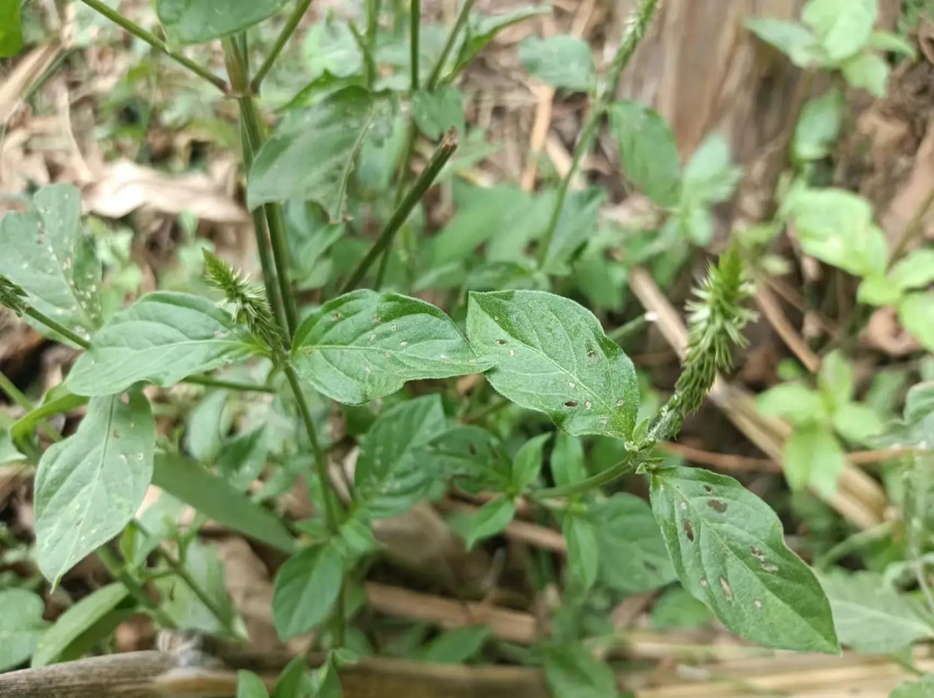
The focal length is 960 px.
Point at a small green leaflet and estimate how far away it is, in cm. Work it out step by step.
Pixel: (379, 346)
Endpoints: (293, 348), (488, 359)
Size in the image = sqrt((488 - 293)**2 + (359 - 348)**2) = 195 px
Physical size ~ 5.3 cm
Distance = focal length * physical size / size in the image = 960 * 5.3 / 195 = 26.1 cm
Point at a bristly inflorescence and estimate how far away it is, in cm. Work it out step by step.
Pixel: (709, 336)
Endpoints: (668, 437), (739, 250)
Size in the image = sqrt((739 - 668)**2 + (437 - 250)**2) = 200 px
Physical size ~ 4.8 cm
Distance = focal length * physical size / size in the image = 960 * 4.8 / 200 = 23.0 cm
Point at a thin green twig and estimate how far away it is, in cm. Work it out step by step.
Pixel: (402, 210)
Endpoints: (345, 292), (455, 137)
Size in the image = sqrt((455 - 345)**2 + (292 - 137)**2) = 190 px
Physical size ~ 6.4 cm
Distance = focal length * physical size / size in the image = 960 * 6.4 / 190 = 32.3 cm
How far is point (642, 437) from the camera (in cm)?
26.9
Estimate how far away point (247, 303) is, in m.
0.262
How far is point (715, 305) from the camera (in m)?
0.226
